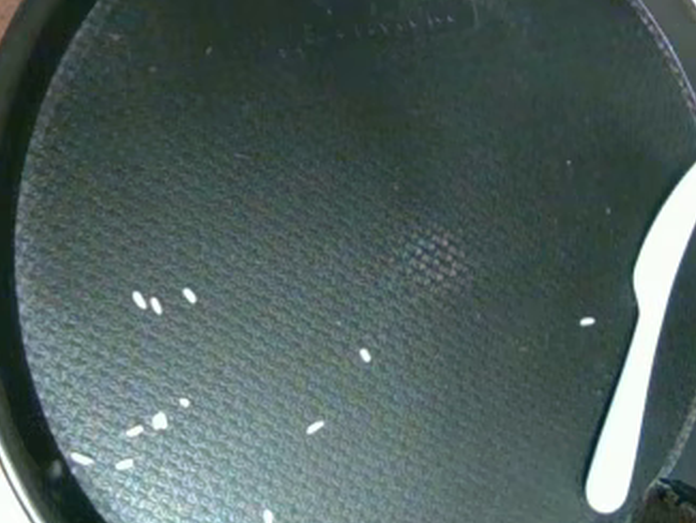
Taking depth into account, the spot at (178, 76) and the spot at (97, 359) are 10.7 centimeters apart.
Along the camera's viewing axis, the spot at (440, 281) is 29.5 centimeters out.
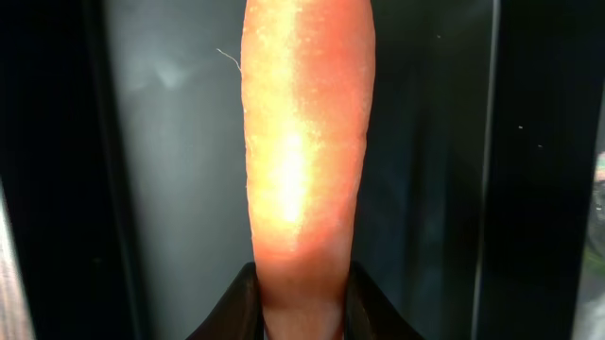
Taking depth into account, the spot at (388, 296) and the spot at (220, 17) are 14.9 centimeters apart.
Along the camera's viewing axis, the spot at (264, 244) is 8.0 centimeters out.
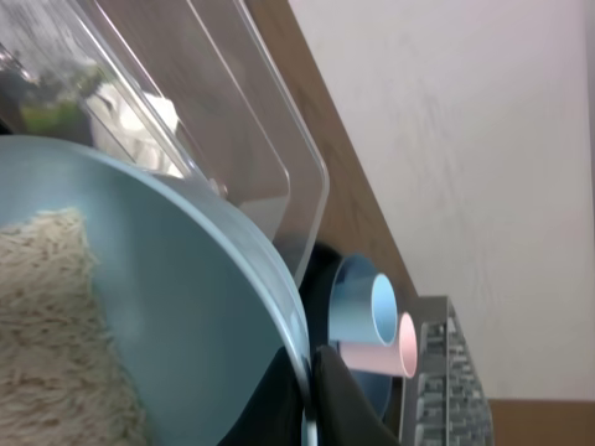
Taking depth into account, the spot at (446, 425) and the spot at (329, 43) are 57.8 centimeters apart.
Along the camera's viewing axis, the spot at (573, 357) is 94.6 centimeters out.
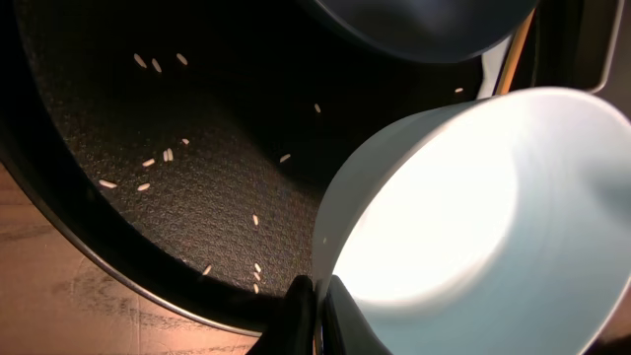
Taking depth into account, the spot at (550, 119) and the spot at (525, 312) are 8.1 centimeters apart.
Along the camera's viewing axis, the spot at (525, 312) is 13.2 centimeters out.
